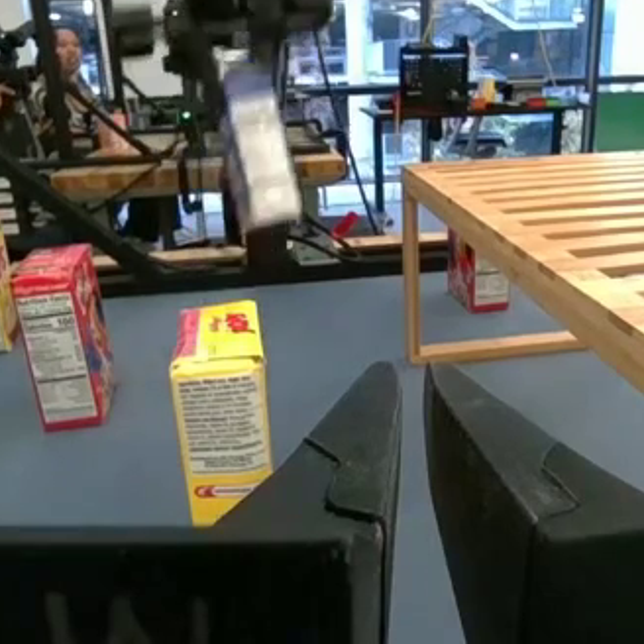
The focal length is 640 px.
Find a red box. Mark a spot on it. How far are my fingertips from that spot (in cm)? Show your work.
Where the fingertips would meet: pixel (422, 401), depth ≈ 10.9 cm
Red box: pixel (53, 277), depth ≈ 43.4 cm
Forward = object depth − fingertip depth = 43.4 − 10.9 = 32.5 cm
Right of the fingertips ≈ -21.9 cm
Down from the fingertips ≈ -2.9 cm
Straight-line distance = √(forward² + right² + down²) = √(32.5² + (-21.9)² + (-2.9)²) = 39.3 cm
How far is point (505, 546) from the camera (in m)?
0.066
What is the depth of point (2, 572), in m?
0.033
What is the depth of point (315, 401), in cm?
50.0
